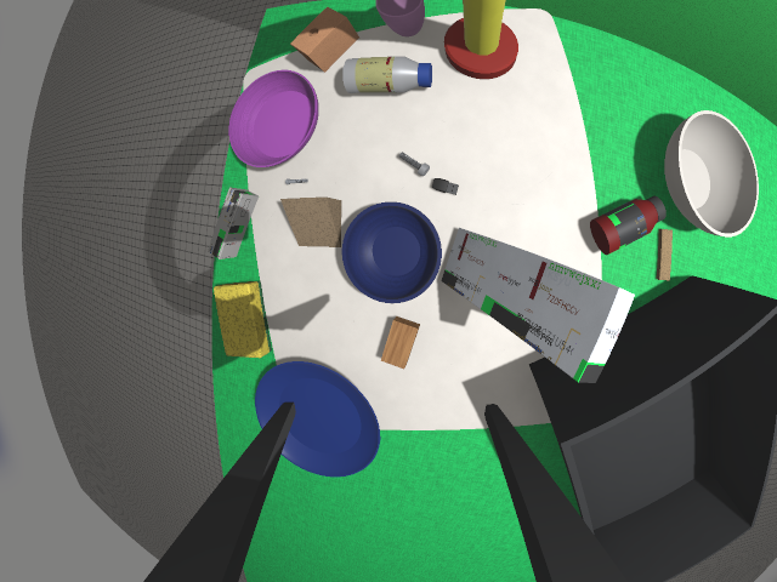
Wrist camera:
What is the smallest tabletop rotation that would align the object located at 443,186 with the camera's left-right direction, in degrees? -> 16
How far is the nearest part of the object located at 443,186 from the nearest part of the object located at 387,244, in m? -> 0.036
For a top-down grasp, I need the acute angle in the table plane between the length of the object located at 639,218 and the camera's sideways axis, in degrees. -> 27
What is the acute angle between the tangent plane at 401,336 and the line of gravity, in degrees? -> 90
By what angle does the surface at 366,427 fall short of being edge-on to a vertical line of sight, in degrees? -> 64
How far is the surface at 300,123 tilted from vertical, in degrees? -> 90
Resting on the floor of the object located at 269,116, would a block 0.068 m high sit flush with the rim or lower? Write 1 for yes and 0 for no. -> 0
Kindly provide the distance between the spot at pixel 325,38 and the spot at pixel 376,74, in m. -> 0.087
